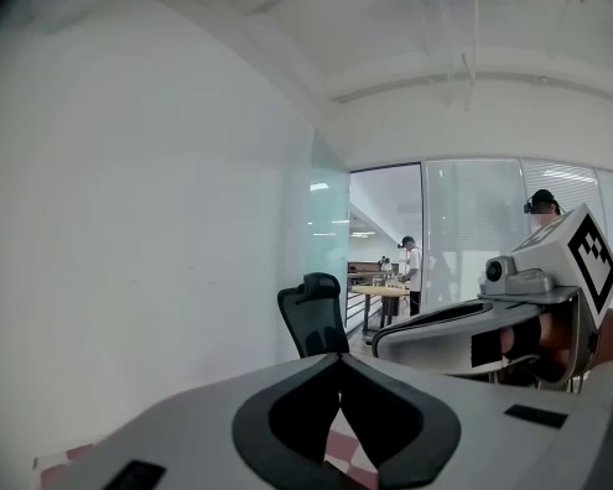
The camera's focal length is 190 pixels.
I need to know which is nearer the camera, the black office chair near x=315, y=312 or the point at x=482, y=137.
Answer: black office chair near x=315, y=312
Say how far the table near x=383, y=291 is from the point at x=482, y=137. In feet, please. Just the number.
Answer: 7.3
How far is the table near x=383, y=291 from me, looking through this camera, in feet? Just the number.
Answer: 7.8
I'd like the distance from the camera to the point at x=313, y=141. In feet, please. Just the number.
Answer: 5.4
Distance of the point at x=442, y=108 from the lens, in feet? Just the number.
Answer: 4.9
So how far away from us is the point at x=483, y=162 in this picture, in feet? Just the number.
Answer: 4.4
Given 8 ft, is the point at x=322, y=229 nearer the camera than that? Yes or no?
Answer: Yes
